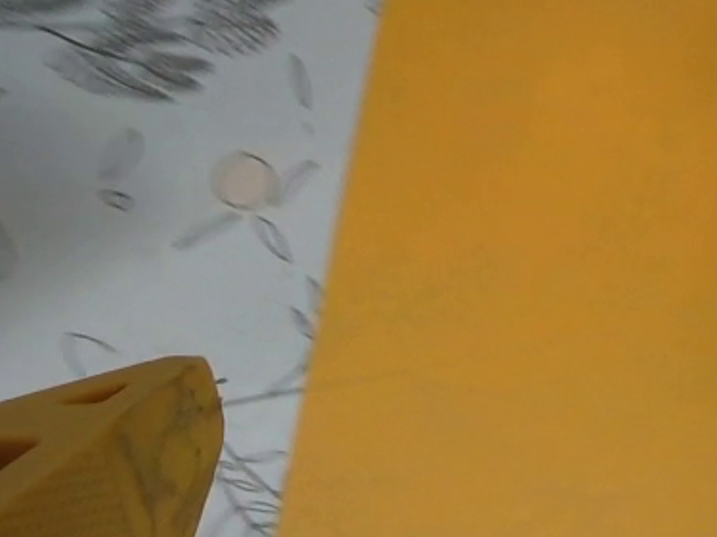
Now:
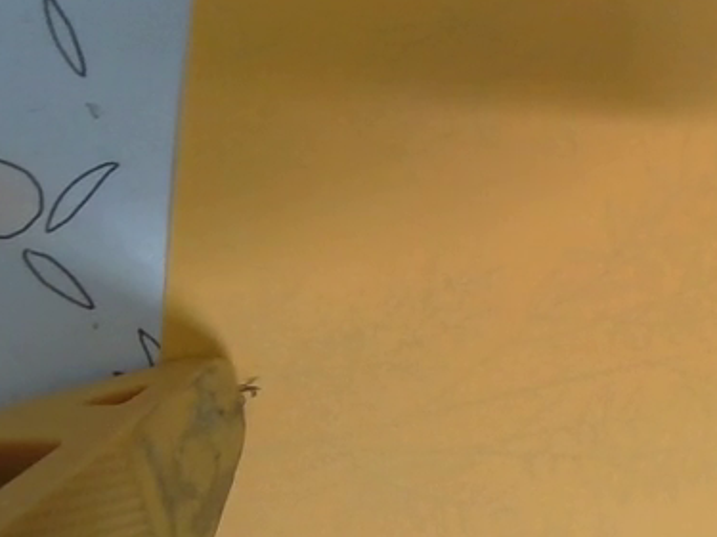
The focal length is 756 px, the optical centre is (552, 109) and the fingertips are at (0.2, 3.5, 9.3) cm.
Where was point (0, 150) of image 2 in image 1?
[258, 151]
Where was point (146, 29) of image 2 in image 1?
[341, 80]
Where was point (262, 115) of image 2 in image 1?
[396, 137]
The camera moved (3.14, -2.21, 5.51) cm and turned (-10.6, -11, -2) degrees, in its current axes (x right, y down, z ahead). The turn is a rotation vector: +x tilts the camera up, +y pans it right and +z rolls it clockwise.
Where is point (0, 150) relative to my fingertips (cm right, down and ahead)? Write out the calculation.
Match in image 1: (258, 151)
Lens distortion: small
With the camera's turn undone = (258, 151) rotated by (10.6, 11, 2) degrees = (415, 4)
Shift in x = 415 - 0 = 415 px
Pixels from centre = 415 - 552 = -137 px
Depth = (focal length * move right - pixels from centre * move ahead) / shift = (756 * 3.14 - (-137) * 5.51) / 415 = (2373.84 - (-754.87)) / 415 = 3128.71 / 415 = 7.5 cm
Right of the camera = (x - centre x) * depth / focal length = (0 - 552) * 7.5 / 756 = -5.5 cm
Down from the camera = (y - centre y) * depth / focal length = (150 - 109) * 7.5 / 756 = 0.4 cm
From the fingertips = (right, down, depth) - fingertips = (-5.5, 0.4, 7.5) - (0.2, 3.5, 9.3) = (-5.7, -3.1, -1.8) cm
Between the fingers? no
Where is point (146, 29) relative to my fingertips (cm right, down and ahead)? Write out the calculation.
Match in image 1: (341, 80)
Lens distortion: small
With the camera's turn undone = (341, 80) rotated by (10.6, 11, 2) degrees = (492, -64)
Shift in x = 492 - 146 = 346 px
Pixels from centre = 492 - 552 = -60 px
Depth = (focal length * move right - pixels from centre * move ahead) / shift = (756 * 3.14 - (-60) * 5.51) / 346 = (2373.84 - (-330.6)) / 346 = 2704.44 / 346 = 7.8 cm
Right of the camera = (x - centre x) * depth / focal length = (146 - 552) * 7.8 / 756 = -4.2 cm
Down from the camera = (y - centre y) * depth / focal length = (29 - 109) * 7.8 / 756 = -0.8 cm
From the fingertips = (right, down, depth) - fingertips = (-4.2, -0.8, 7.8) - (0.2, 3.5, 9.3) = (-4.4, -4.3, -1.5) cm
Between the fingers? no
